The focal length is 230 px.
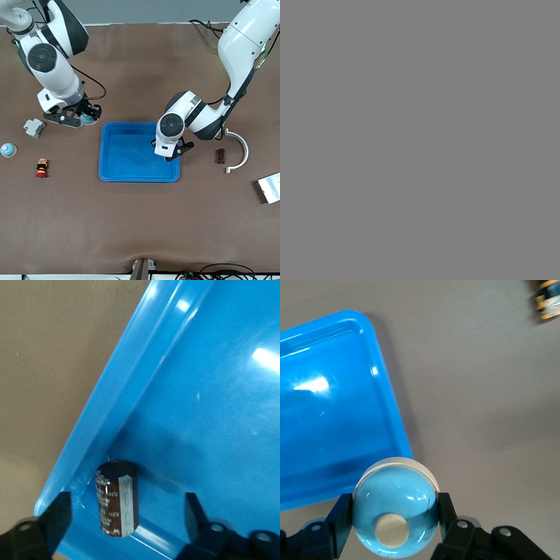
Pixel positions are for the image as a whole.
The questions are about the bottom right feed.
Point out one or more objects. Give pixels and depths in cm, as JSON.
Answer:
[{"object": "blue bell", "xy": [391, 504], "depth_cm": 13.3}]

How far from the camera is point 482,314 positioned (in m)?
0.334

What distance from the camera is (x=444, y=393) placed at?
357mm

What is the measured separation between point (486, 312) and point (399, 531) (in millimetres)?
320

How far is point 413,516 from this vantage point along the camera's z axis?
13.4 centimetres

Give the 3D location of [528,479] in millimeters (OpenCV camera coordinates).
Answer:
(180, 100, 383)

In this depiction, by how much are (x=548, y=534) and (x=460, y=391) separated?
0.971 feet

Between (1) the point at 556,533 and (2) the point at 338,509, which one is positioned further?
(1) the point at 556,533

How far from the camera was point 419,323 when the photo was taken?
1.106 ft

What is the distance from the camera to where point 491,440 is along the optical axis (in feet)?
1.216

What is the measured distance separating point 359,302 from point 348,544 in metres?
0.418

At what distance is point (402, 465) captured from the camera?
15.4 centimetres

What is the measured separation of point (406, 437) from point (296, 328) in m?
0.228

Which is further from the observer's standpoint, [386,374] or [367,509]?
[386,374]

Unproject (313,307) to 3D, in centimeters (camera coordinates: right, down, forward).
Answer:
(-16.2, -17.1, 33.3)

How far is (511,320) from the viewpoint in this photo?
33.5cm

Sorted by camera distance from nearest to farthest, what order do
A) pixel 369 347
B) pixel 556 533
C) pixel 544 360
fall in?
1. pixel 369 347
2. pixel 544 360
3. pixel 556 533

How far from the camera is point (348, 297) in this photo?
330 millimetres
